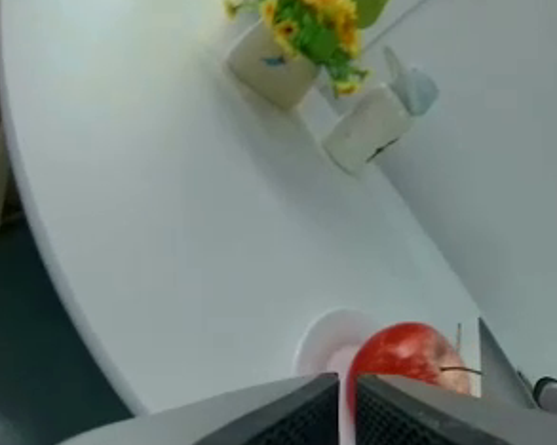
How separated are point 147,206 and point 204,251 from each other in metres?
0.043

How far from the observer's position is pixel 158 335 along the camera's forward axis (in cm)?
12.9

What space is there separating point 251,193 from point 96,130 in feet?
0.404

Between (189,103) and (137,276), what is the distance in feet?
0.576

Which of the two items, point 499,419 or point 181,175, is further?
point 181,175

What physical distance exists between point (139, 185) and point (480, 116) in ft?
2.324

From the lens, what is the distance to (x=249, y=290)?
0.596 feet

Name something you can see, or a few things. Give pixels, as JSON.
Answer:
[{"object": "apple", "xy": [405, 354]}]

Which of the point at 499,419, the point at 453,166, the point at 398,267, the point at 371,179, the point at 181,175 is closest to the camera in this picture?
the point at 499,419

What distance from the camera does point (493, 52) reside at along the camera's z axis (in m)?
0.497

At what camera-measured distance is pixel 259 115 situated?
1.115 feet

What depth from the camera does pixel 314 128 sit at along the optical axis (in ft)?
1.475

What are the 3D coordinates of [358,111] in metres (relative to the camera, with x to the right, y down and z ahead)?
(0.108, -0.159, 0.381)

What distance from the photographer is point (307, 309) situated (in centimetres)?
20.5

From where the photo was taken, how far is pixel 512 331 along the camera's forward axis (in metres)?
0.632

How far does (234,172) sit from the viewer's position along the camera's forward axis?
0.243m

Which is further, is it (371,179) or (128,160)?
(371,179)

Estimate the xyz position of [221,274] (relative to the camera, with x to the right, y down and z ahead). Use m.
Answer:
(-0.035, 0.032, 0.175)
